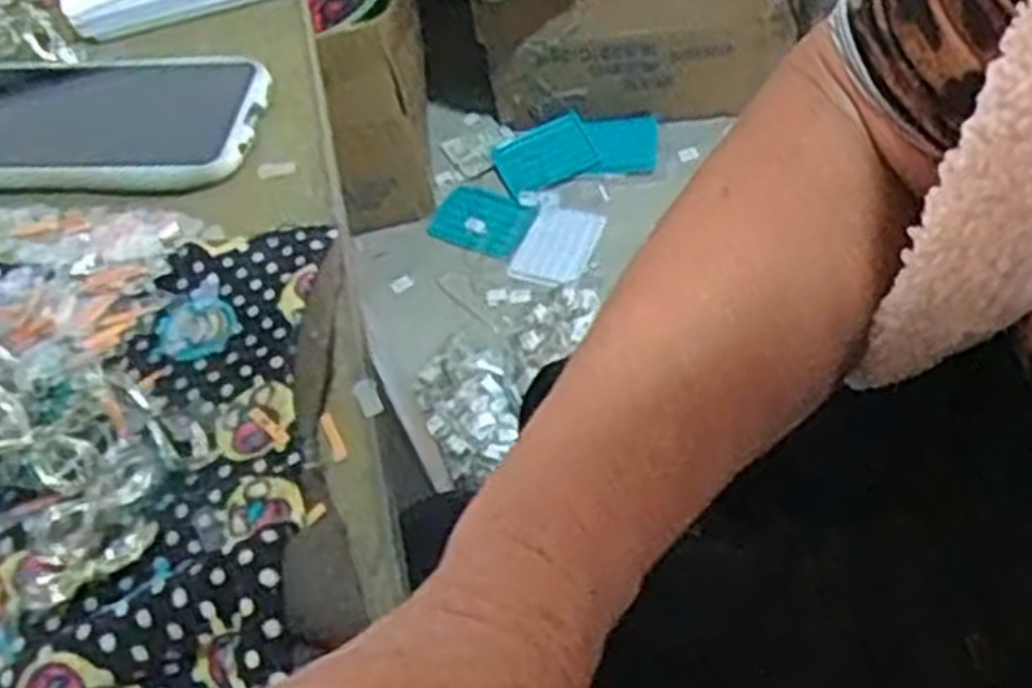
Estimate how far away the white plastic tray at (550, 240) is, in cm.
142.5
